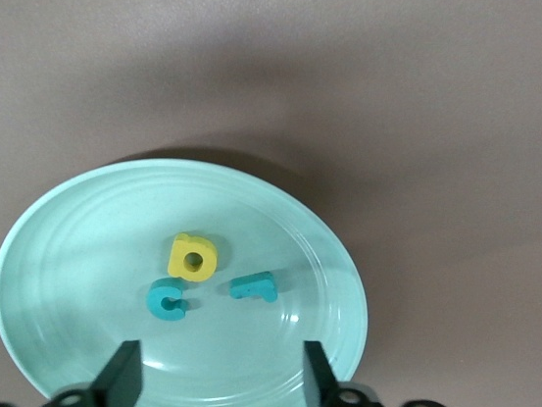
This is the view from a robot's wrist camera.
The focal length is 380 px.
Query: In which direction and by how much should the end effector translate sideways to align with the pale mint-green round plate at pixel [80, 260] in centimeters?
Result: left: 7.9 cm
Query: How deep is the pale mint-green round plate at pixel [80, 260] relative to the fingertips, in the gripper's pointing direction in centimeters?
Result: 4.3 cm
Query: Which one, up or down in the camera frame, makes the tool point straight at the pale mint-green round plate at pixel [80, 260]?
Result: up
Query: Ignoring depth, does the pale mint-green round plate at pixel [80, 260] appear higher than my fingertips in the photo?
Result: yes
